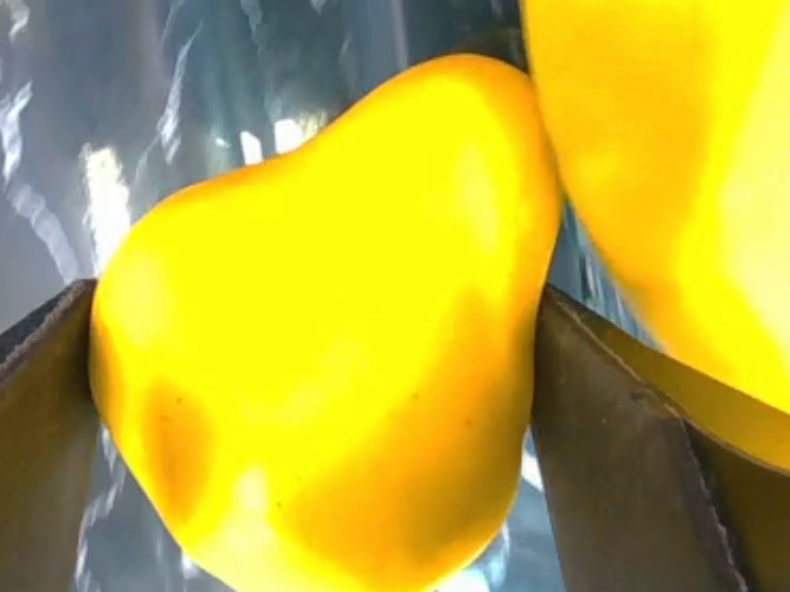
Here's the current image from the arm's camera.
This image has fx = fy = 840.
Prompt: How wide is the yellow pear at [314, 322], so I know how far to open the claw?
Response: 7.1 cm

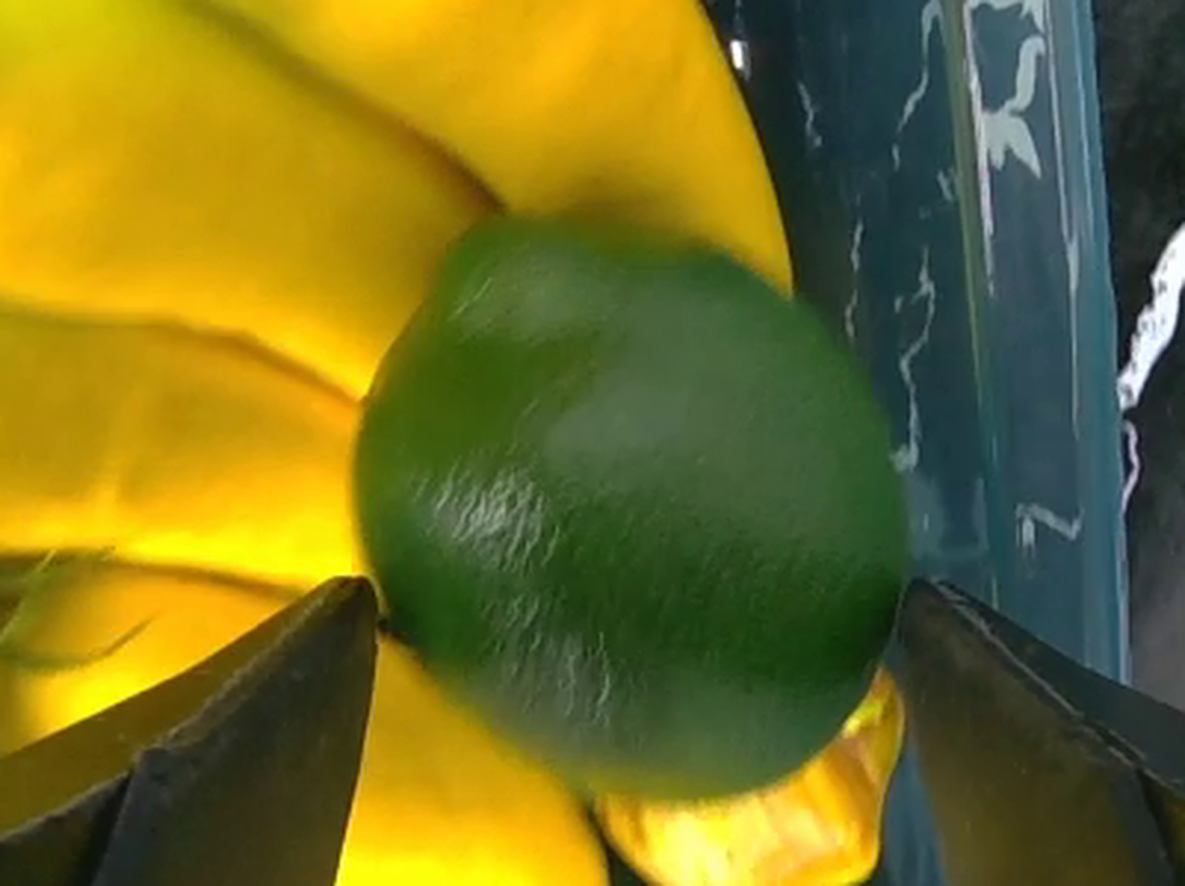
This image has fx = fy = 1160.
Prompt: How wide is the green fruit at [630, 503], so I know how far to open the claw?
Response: 6.7 cm

